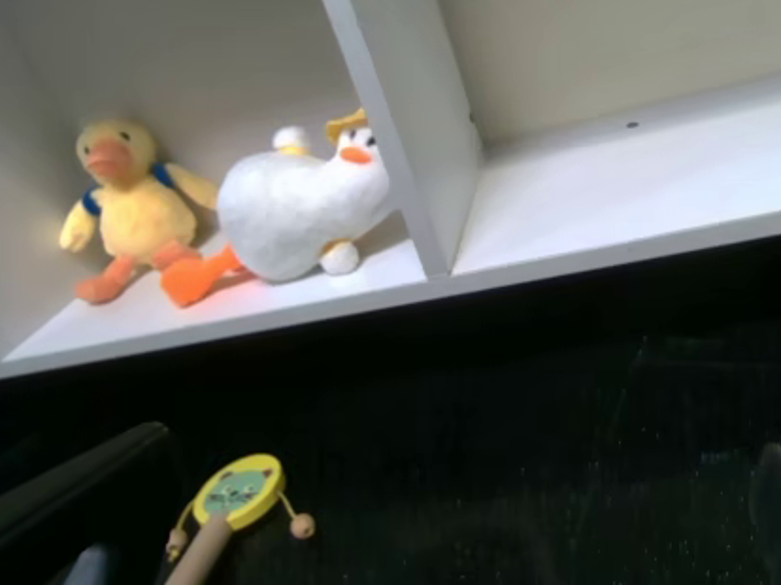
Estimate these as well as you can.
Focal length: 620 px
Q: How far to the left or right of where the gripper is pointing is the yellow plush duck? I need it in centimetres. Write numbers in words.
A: twenty-four centimetres left
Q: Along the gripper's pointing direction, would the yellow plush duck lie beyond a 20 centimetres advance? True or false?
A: true
